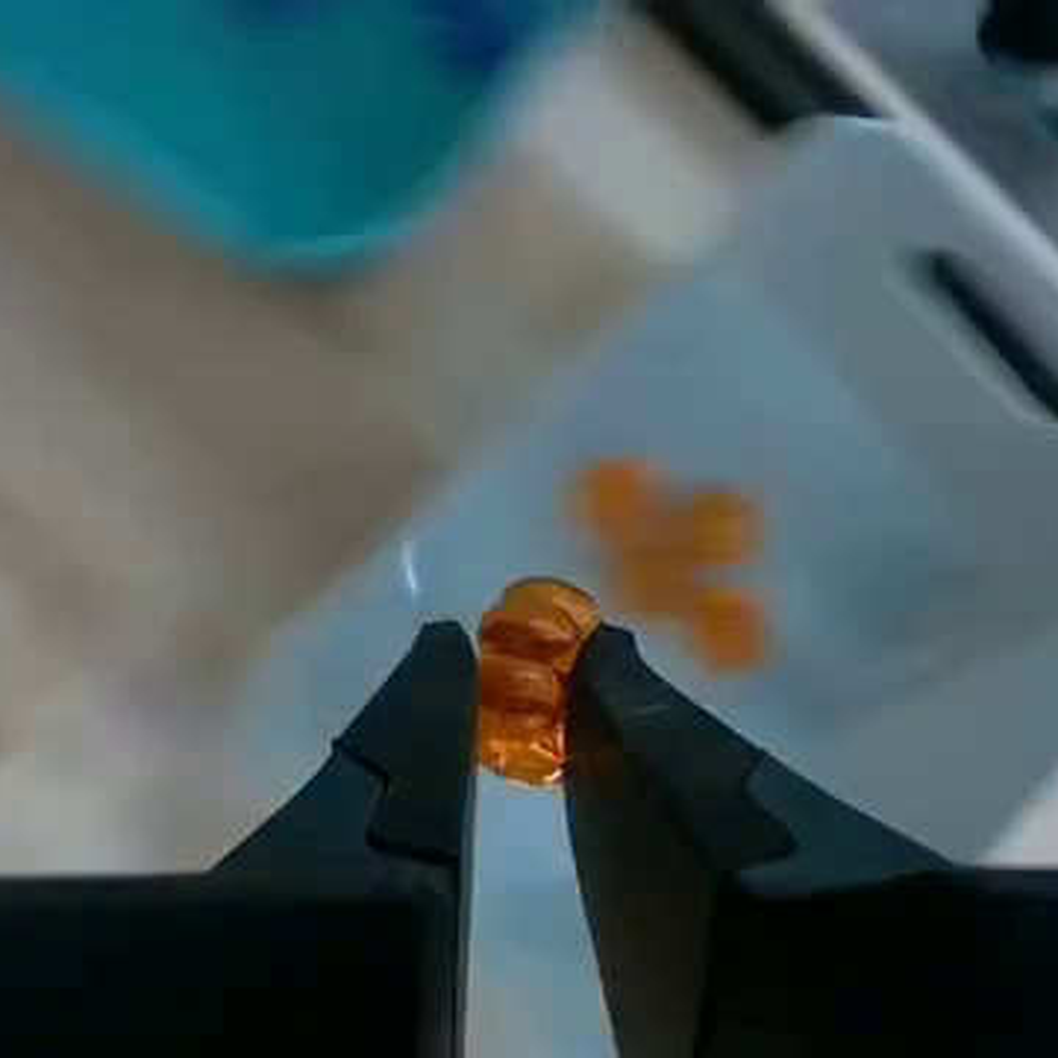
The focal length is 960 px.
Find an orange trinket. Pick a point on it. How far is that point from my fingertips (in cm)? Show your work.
Where the fingertips would meet: pixel (542, 684), depth ~ 10.9 cm
Orange trinket: pixel (533, 674), depth ~ 10.0 cm
Ahead = object depth - fingertip depth = 10.0 - 10.9 = -0.9 cm
Right of the fingertips ~ -0.2 cm
Down from the fingertips ~ -0.3 cm
Distance = sqrt(ahead**2 + right**2 + down**2) = sqrt((-0.9)**2 + (-0.2)**2 + (-0.3)**2) = 1.0 cm
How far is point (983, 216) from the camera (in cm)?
20.7
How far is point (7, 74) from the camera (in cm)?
21.0
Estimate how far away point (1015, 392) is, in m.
0.24
